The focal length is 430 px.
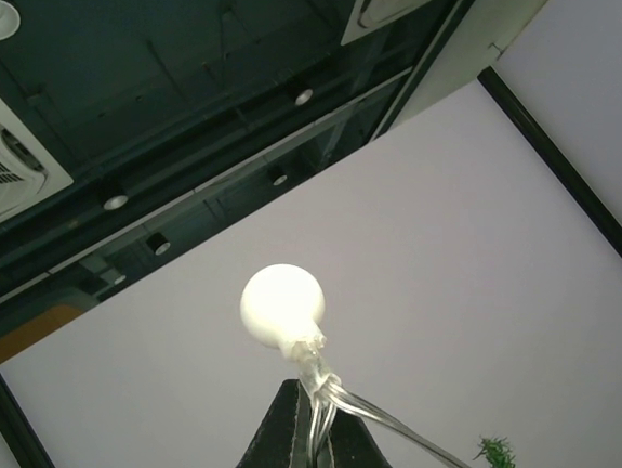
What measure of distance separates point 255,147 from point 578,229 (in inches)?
104.34

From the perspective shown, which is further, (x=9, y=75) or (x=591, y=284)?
(x=9, y=75)

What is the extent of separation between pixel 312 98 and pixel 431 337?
9.830ft

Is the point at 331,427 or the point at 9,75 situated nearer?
the point at 331,427

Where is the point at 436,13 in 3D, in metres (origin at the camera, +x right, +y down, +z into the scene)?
(1.008, -1.768, 3.444)

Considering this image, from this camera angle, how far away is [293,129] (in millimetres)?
3451

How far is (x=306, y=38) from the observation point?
11.020 ft

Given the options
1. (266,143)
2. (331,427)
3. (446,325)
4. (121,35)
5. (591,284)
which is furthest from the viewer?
(266,143)

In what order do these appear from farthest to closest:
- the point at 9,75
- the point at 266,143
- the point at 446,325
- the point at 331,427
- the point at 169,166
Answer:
the point at 266,143 → the point at 169,166 → the point at 9,75 → the point at 446,325 → the point at 331,427

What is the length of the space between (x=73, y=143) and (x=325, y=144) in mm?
2101

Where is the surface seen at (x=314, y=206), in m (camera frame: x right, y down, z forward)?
(0.006, -0.055, 0.866)

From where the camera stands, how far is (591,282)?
94.8 cm

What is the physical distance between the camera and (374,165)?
3.026 ft

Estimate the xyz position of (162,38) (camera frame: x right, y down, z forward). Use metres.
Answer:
(-0.944, -1.241, 2.711)

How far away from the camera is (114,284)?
351.7 cm

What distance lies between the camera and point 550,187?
3.291 ft

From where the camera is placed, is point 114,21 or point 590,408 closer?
point 590,408

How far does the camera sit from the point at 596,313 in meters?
0.93

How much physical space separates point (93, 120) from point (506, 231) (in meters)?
2.71

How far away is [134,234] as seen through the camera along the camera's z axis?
3505 mm

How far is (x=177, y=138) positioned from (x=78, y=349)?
2482 mm

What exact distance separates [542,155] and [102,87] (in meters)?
2.65

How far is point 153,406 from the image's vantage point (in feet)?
2.34
